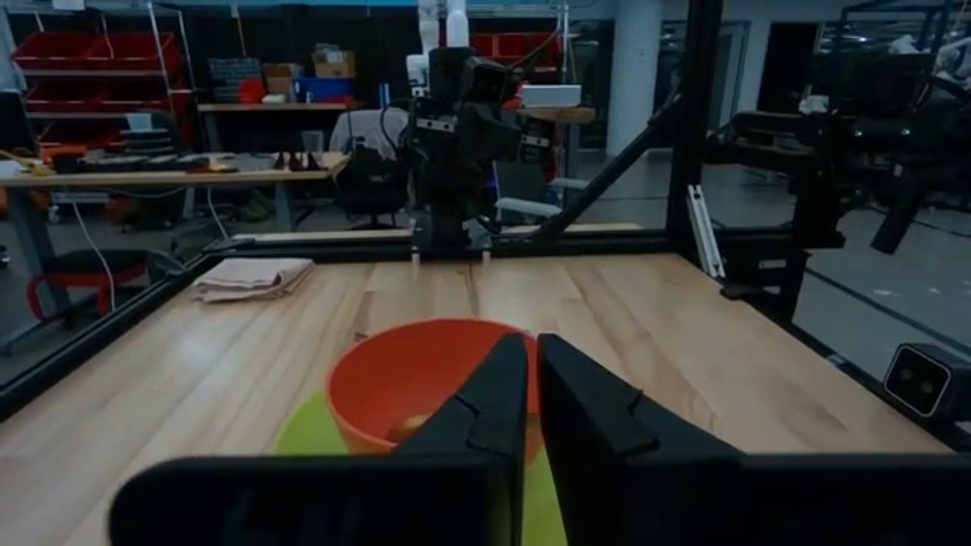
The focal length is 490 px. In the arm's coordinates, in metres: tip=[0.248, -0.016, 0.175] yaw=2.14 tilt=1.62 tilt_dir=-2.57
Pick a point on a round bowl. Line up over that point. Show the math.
Round bowl: at (405, 369)
Where the gripper would land: below the image
Offset right in the image ≈ -0.075 m
Offset up in the image ≈ 0.244 m
Image right, in the arm's axes = (cos(yaw), sin(yaw)) = (cos(2.14), sin(2.14)) = (-0.539, 0.842)
Image up, in the arm's axes = (-sin(yaw), cos(yaw)) = (-0.842, -0.539)
Move = offset right * image right + offset up * image up = -0.075 * (-0.539, 0.842) + 0.244 * (-0.842, -0.539) = (-0.165, -0.195) m
New position = tip + move = (0.248, -0.016) + (-0.165, -0.195) = (0.083, -0.211) m
Distance to move = sqrt((-0.165)^2 + (-0.195)^2) = 0.255 m
Already lined up (within 0.02 m)? 0.255 >= 0.02, so no
